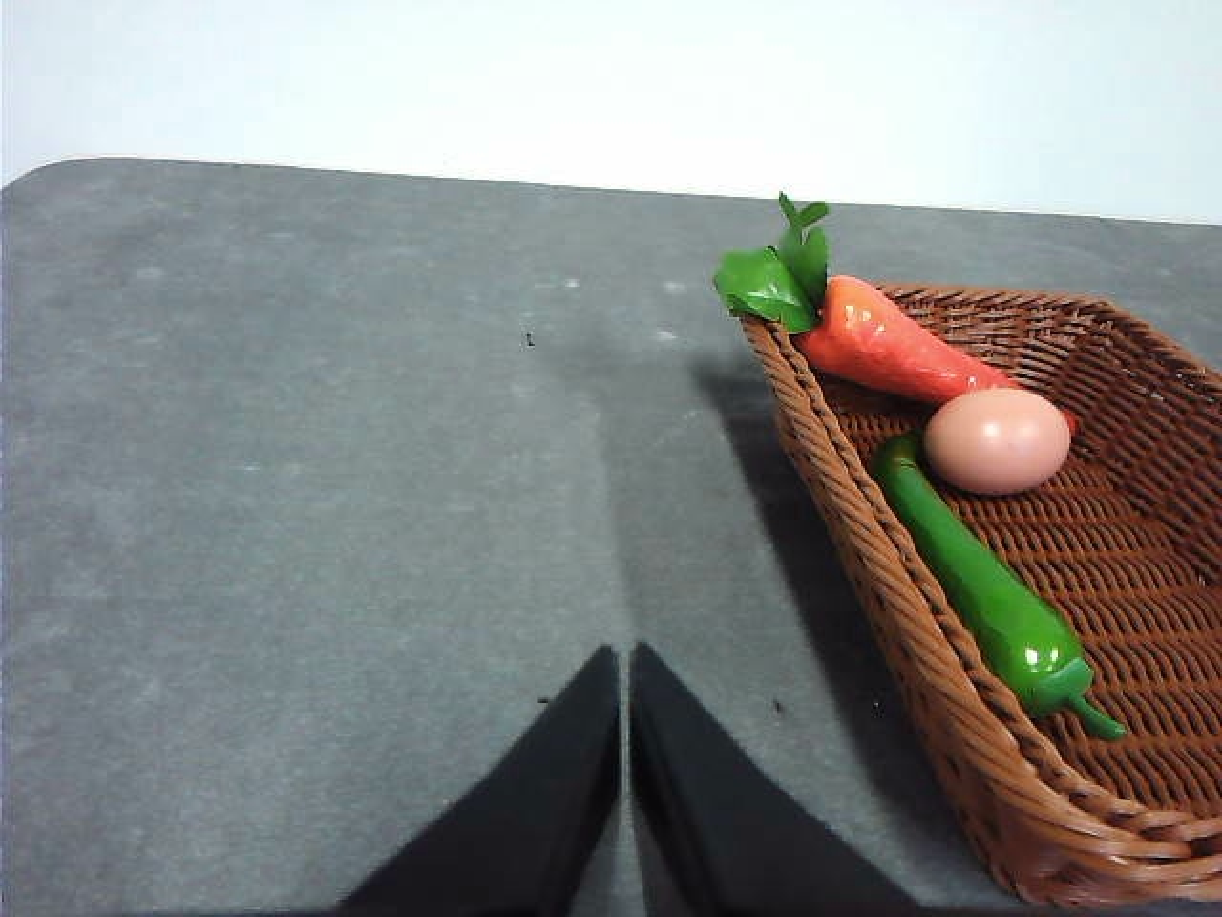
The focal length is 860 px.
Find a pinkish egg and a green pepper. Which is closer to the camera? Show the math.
Pinkish egg: pixel (995, 440), depth ≈ 34.6 cm
Green pepper: pixel (1028, 644), depth ≈ 25.1 cm
Compare the depths: 25.1 < 34.6
Closer: green pepper
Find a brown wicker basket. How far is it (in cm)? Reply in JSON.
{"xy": [1075, 820], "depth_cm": 17.7}
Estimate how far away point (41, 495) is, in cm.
33.1
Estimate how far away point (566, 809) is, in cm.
8.0
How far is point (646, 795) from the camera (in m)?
0.103
